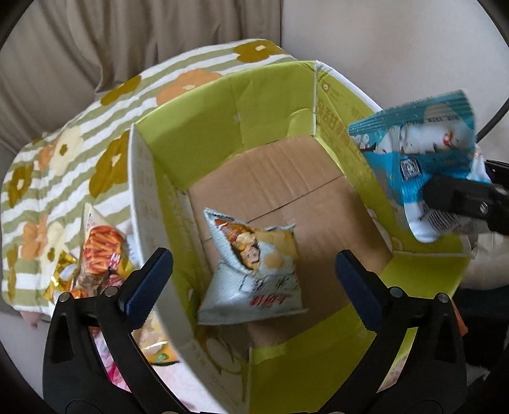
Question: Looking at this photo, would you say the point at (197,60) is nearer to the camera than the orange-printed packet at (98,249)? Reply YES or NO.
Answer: NO

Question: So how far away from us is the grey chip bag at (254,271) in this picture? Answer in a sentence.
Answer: I'd estimate 0.154m.

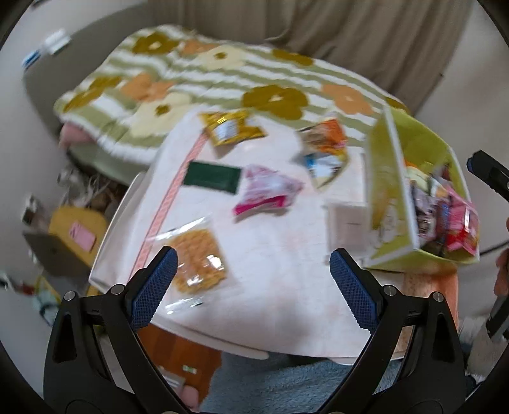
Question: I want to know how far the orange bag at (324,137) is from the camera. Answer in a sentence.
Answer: It's roughly 0.302m from the lens.

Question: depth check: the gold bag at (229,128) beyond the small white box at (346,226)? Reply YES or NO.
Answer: YES

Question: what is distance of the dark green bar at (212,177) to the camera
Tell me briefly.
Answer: 0.326m, roughly.

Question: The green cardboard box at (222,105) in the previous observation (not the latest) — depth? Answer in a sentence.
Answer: Its depth is about 0.220m.

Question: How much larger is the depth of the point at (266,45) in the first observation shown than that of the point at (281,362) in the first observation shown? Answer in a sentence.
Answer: The point at (266,45) in the first observation shown is farther by 0.645m.

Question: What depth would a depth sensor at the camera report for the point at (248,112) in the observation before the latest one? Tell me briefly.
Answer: Around 0.246m.

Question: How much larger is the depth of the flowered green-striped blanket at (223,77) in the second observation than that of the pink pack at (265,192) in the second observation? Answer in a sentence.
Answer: The flowered green-striped blanket at (223,77) in the second observation sits 0.531m further back.

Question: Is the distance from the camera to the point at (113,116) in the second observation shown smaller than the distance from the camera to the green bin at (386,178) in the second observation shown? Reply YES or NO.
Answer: NO

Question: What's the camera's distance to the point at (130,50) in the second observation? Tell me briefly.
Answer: Depth: 0.737m.

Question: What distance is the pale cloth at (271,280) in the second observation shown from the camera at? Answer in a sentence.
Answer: I'd estimate 0.263m.

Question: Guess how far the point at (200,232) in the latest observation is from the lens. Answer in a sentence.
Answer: It's about 0.268m away.

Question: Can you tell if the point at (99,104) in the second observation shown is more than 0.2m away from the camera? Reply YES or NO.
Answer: YES

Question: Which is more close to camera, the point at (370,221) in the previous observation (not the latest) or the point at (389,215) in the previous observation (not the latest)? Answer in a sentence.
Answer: The point at (389,215) in the previous observation (not the latest) is the nearer one.

